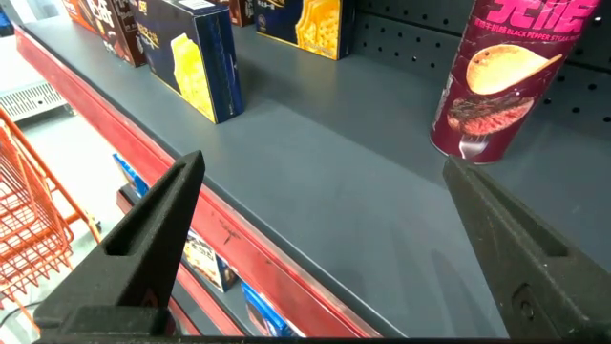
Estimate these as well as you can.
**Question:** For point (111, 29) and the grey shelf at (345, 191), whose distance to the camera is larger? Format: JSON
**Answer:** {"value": "point (111, 29)"}

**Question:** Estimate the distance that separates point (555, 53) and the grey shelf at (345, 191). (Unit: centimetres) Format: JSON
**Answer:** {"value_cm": 18.5}

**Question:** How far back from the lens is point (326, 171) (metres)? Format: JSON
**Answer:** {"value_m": 0.288}

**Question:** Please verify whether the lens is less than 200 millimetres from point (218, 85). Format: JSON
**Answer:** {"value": false}

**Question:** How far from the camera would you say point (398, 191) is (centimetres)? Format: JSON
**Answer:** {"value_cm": 27.2}

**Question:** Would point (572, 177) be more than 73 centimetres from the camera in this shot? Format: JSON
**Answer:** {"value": false}

